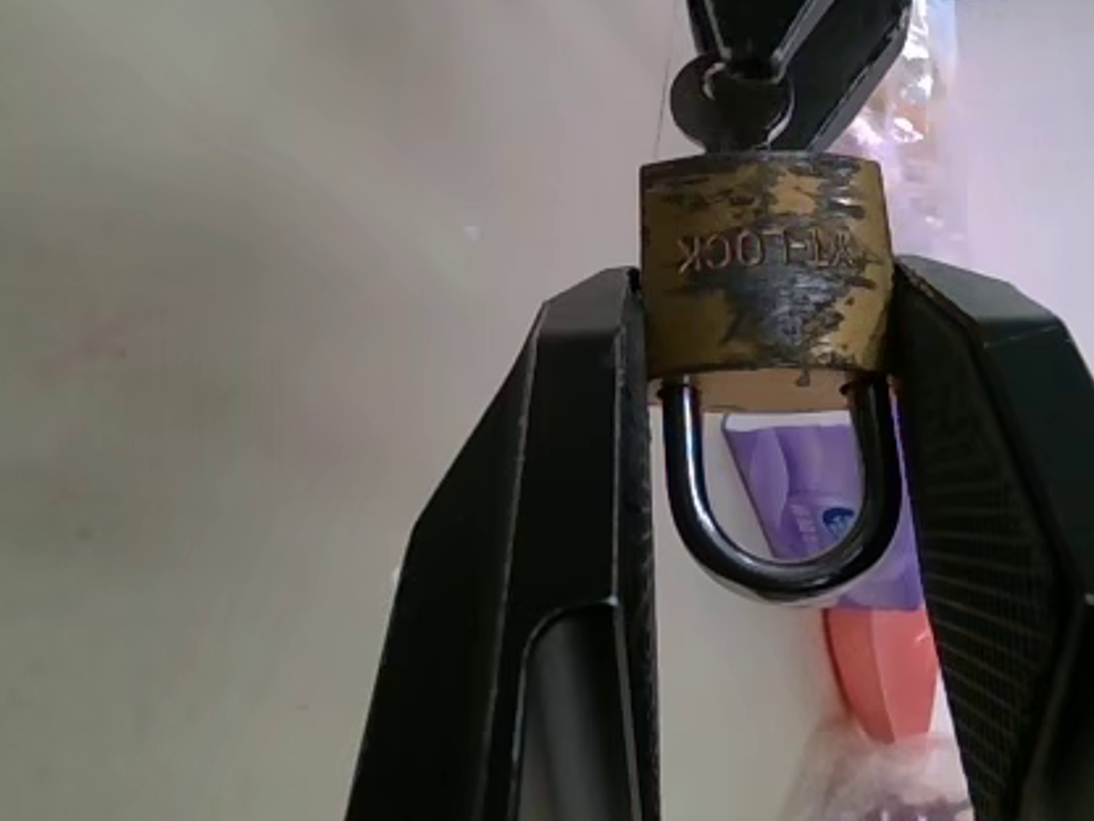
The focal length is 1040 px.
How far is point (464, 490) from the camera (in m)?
0.07
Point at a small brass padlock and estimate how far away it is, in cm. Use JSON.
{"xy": [769, 261], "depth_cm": 9.3}
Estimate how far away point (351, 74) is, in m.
0.21
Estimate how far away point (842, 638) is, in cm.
46.5
